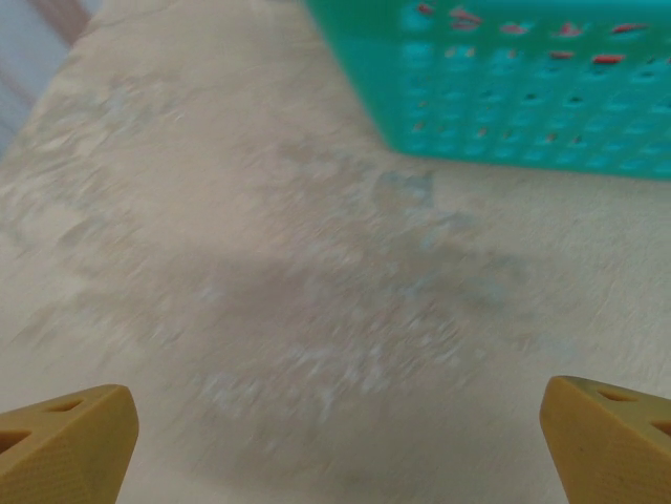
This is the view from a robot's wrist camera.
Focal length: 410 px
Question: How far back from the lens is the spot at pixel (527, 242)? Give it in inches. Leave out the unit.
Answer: 6

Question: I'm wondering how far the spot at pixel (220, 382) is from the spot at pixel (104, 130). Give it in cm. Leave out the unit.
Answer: 15

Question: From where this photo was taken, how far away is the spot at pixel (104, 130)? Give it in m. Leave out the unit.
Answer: 0.21

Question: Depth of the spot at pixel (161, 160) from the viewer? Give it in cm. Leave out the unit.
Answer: 20

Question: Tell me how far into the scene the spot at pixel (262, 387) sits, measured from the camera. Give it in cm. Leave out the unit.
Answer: 15

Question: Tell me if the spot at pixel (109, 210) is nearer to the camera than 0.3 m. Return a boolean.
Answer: True

